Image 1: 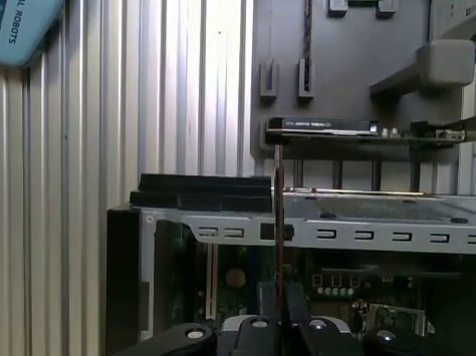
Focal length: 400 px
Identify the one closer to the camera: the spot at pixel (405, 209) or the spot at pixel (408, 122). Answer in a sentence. For the spot at pixel (405, 209) versus the spot at pixel (408, 122), closer to the camera is the spot at pixel (405, 209).
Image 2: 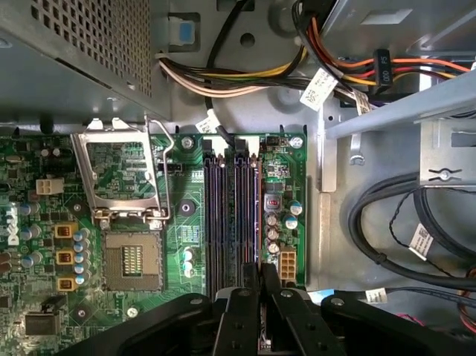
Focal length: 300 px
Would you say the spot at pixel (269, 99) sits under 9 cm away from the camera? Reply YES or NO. NO
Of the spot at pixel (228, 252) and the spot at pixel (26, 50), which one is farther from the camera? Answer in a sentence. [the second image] Looking at the spot at pixel (26, 50) and the spot at pixel (228, 252), the one further back is the spot at pixel (228, 252).
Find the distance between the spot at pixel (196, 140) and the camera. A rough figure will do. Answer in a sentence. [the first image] The distance between the lens and the spot at pixel (196, 140) is 40 cm.
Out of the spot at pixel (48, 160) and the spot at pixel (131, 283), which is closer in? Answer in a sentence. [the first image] Of the spot at pixel (48, 160) and the spot at pixel (131, 283), the lower depth value goes to the spot at pixel (131, 283).
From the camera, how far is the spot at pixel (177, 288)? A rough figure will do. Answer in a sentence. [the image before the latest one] The estimated depth of the spot at pixel (177, 288) from the camera is 40 cm.
